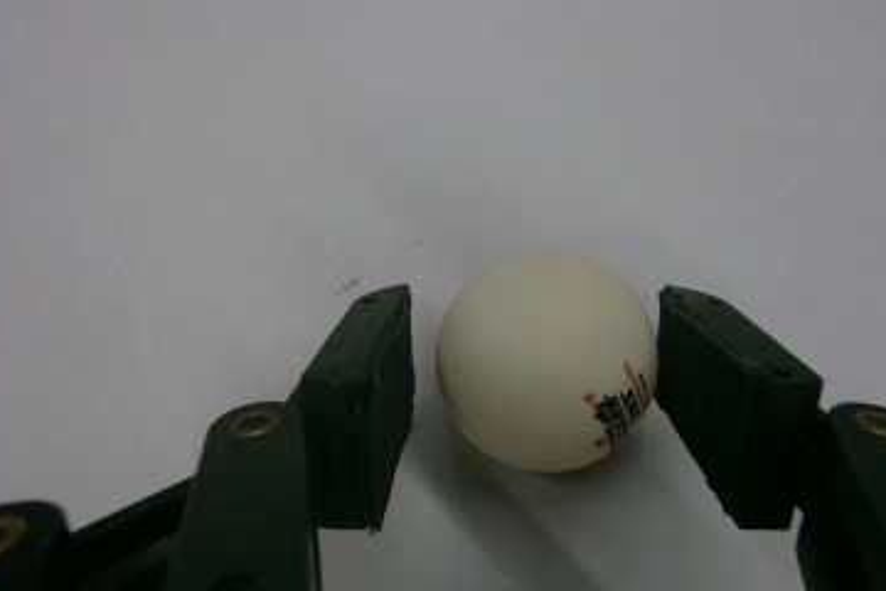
Judging by the image, how wide do you think the cream-white ping-pong ball is (millimetres)?
33 millimeters
How far does the cream-white ping-pong ball lie from the point of view of this shot (millimetres)?
75 millimeters
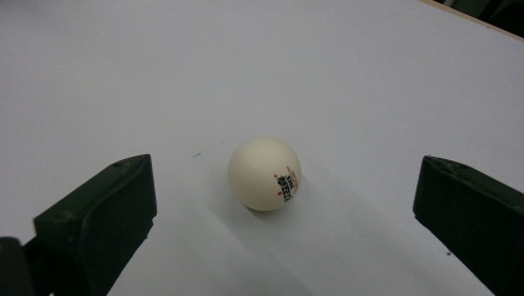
Judging by the image, how wide do you think the white ball is (millimetres)?
36 millimeters
How far does the white ball lie from the point of view of this shot (millimetres)?
128 millimeters
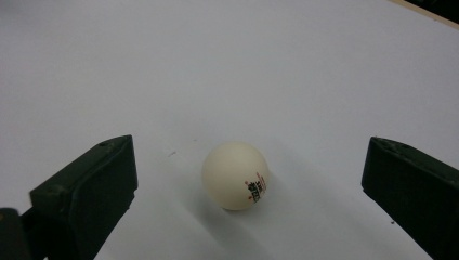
Judging by the image, how wide do you think the small white ball is (millimetres)?
36 millimeters
How far does the small white ball lie from the point of view of this shot (millimetres)?
121 millimeters
